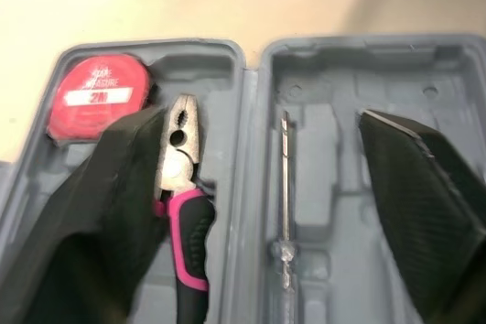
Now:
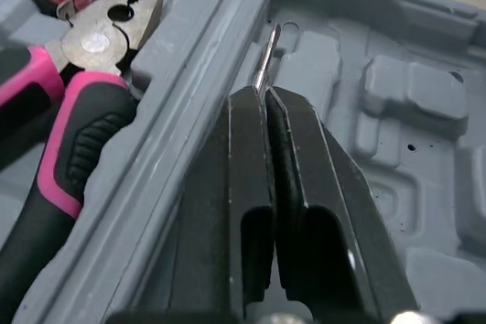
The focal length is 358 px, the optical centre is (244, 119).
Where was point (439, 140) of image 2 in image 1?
hidden
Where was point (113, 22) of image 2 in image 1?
[176, 147]
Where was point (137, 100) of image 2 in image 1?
[210, 196]
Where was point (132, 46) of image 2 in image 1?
[195, 161]
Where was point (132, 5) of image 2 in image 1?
[182, 128]
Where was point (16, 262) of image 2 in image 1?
out of view
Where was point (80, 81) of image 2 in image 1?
[175, 203]
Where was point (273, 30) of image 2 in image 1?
[283, 103]
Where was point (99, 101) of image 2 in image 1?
[192, 213]
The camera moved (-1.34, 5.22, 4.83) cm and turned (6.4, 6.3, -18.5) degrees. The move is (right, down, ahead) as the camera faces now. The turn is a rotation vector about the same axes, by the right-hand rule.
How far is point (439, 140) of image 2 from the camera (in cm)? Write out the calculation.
Same point in image 1: hidden, so can't triangulate
Depth by eye ≈ 12.6 cm
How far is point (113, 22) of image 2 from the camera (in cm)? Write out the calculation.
Same point in image 1: (176, 147)
Lens distortion: small
With the camera's turn undone = (176, 147) rotated by (-6.4, -6.3, 18.5) degrees = (122, 158)
Parallax in y = 158 - 22 = 136 px
Pixels from centre = 158 - 119 = 39 px
Depth = (focal length × move down - pixels from centre × move ahead) / parallax = (358 × 5.22 - 39 × 4.83) / 136 = (1868.76 - 188.37) / 136 = 1680.39 / 136 = 12.4 cm
